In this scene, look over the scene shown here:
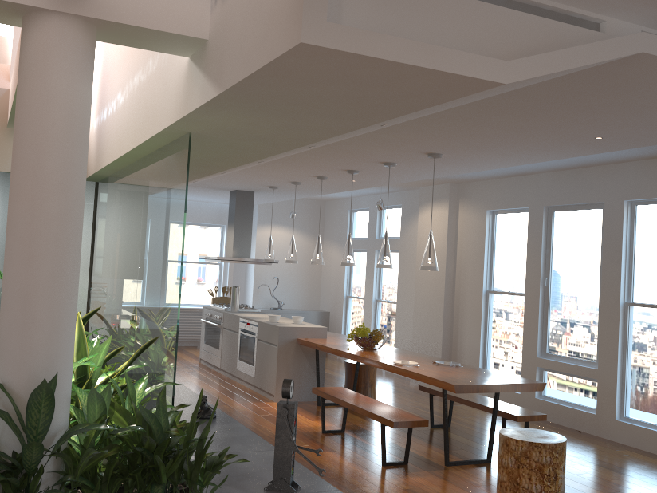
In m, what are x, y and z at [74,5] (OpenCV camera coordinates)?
(-1.13, -1.07, 3.09)

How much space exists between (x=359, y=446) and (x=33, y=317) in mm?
3707

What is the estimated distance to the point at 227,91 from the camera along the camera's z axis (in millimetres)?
3099

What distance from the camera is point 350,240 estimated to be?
7.28m

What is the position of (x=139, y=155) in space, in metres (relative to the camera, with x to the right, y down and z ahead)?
(-1.40, -0.68, 5.21)

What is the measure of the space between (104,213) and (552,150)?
4.14m

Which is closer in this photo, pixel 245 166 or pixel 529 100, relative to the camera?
pixel 529 100

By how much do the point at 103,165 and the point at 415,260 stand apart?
527cm

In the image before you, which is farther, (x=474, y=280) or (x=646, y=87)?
(x=474, y=280)

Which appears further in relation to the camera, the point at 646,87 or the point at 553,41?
the point at 646,87

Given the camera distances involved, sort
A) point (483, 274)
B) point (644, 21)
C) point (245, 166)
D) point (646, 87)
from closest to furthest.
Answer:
point (644, 21) < point (646, 87) < point (245, 166) < point (483, 274)

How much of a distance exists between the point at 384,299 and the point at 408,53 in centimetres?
867

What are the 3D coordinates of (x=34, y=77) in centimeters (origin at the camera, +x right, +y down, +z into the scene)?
(-130, -74, 307)

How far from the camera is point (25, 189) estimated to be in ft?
10.0

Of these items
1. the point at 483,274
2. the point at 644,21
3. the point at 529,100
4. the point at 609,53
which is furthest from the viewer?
the point at 483,274

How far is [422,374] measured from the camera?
5.70m

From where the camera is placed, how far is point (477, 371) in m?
6.09

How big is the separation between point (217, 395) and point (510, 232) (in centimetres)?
396

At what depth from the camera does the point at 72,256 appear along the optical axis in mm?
3152

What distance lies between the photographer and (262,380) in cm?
813

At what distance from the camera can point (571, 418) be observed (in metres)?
7.43

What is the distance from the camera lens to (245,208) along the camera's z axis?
392 inches

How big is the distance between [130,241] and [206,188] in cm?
452
